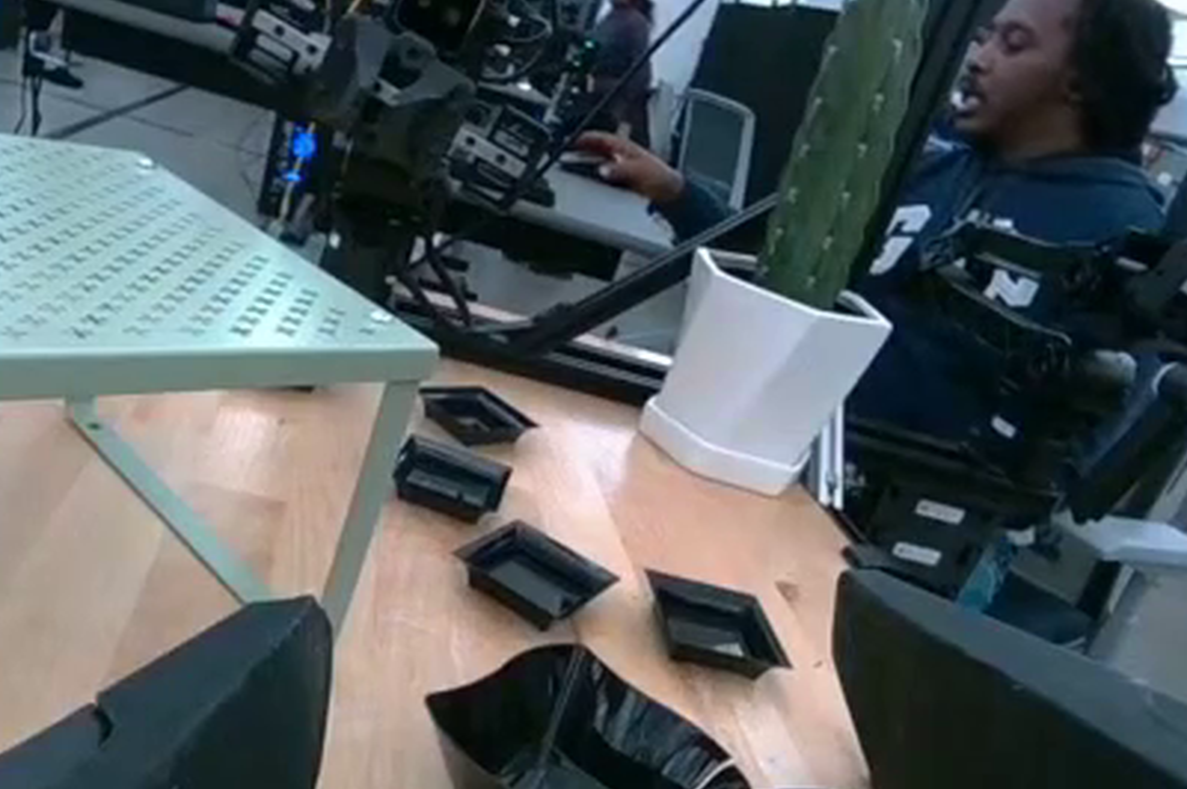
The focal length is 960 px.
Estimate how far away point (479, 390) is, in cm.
68.1
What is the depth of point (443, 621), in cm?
43.0
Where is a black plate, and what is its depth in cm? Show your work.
Position in the image: (719, 636)
Edge pixels: (656, 612), (777, 642)
Size in the image = √((777 − 656)² + (642 − 612)²) = 125 px
Physical size ≈ 6.2 cm
Distance from the camera = focal length × physical size ÷ size in the image = 960 × 6.2 ÷ 125 = 47.6 cm
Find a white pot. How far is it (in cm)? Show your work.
Position in the image: (770, 354)
Edge pixels: (729, 481), (790, 301)
Size in the image = √((790 − 729)² + (481 − 301)²) = 190 px
Physical size ≈ 13.5 cm
Distance from the camera = focal length × physical size ÷ size in the image = 960 × 13.5 ÷ 190 = 68.2 cm
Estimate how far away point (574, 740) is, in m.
0.362
